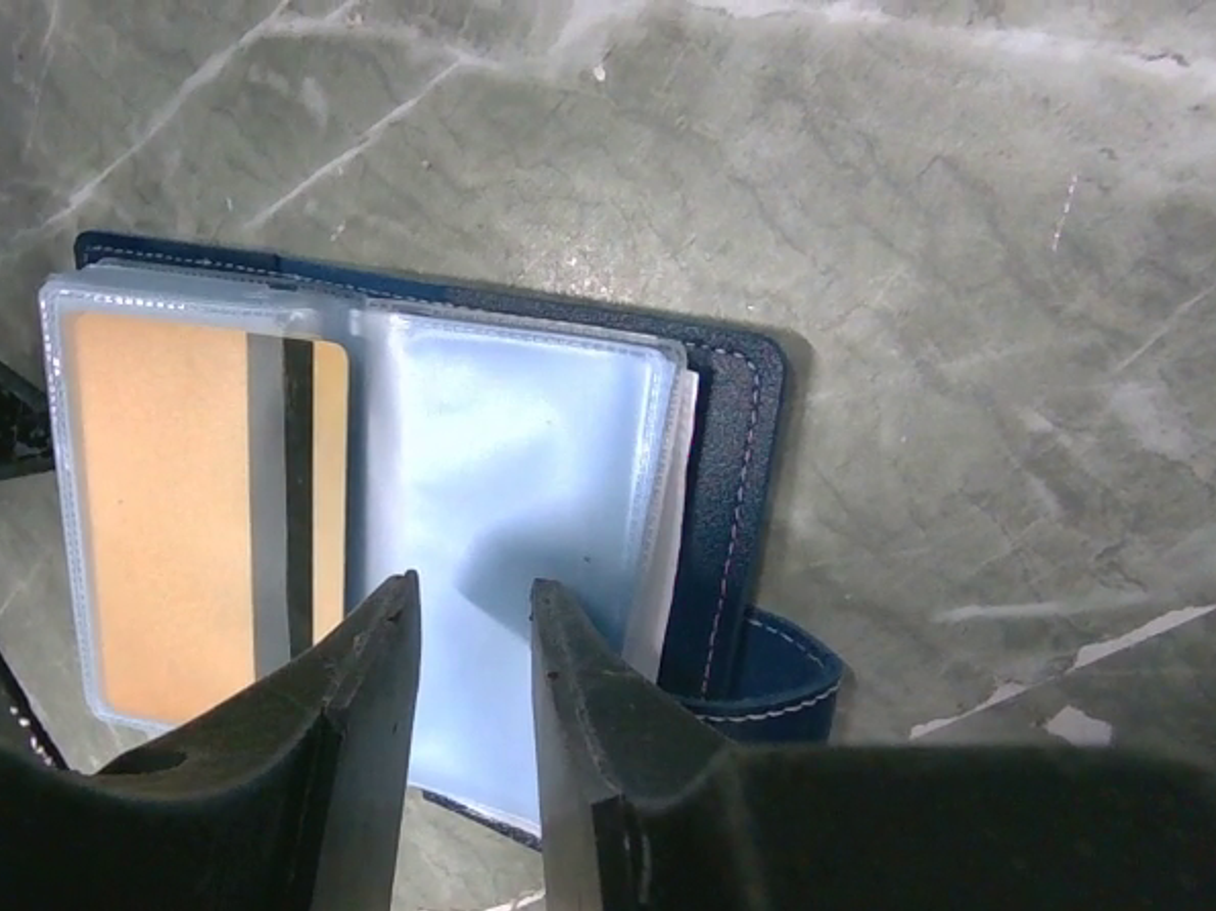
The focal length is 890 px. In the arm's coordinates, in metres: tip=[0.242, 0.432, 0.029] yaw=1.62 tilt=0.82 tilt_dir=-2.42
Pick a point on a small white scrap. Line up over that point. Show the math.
Small white scrap: at (1071, 724)
Spot straight below the gripper: (502, 581)
Error right in the picture ~ 0.086 m
Error up in the picture ~ -0.005 m
Picture right, in the arm's axes = (cos(yaw), sin(yaw)) = (cos(1.62), sin(1.62)) = (-0.049, 0.999)
Picture up, in the arm's axes = (-sin(yaw), cos(yaw)) = (-0.999, -0.049)
Move = error right * picture right + error up * picture up = 0.086 * (-0.049, 0.999) + (-0.005) * (-0.999, -0.049) = (0.001, 0.086) m
Target = tip + move = (0.242, 0.432) + (0.001, 0.086) = (0.243, 0.518) m
Distance to move = sqrt(0.001**2 + 0.086**2) = 0.086 m
Lined up to begin with (within 0.02 m)? 0.086 >= 0.02, so no
